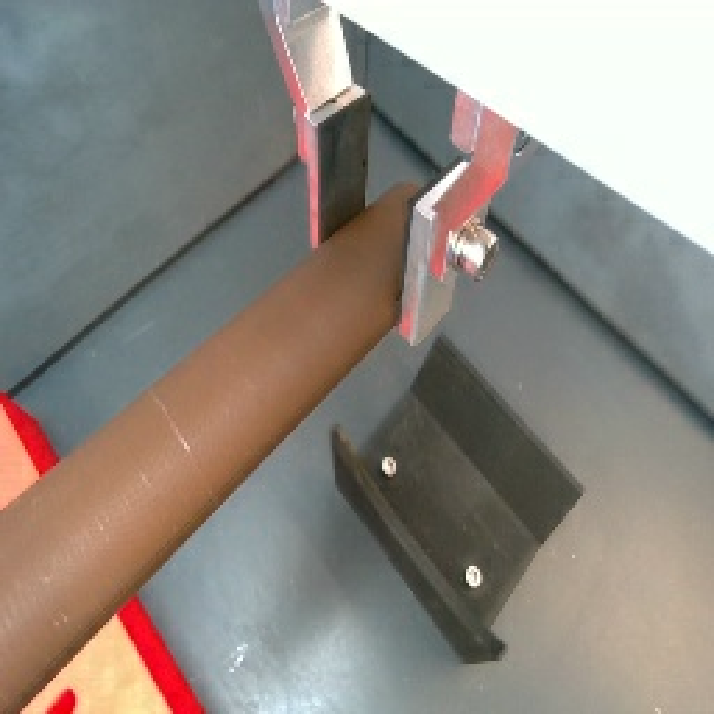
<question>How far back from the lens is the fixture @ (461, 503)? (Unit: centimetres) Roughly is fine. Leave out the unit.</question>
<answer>30</answer>
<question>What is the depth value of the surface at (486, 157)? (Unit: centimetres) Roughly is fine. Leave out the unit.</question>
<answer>11</answer>
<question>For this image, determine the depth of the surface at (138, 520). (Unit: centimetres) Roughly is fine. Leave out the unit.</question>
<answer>10</answer>
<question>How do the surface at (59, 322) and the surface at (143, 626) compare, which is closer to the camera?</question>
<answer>surface at (143, 626)</answer>
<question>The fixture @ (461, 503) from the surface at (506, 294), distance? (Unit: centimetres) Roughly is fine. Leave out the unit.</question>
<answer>15</answer>
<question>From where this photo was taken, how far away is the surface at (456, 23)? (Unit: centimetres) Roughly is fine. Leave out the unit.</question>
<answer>7</answer>
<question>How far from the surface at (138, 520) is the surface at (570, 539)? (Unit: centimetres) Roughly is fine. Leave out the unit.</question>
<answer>28</answer>
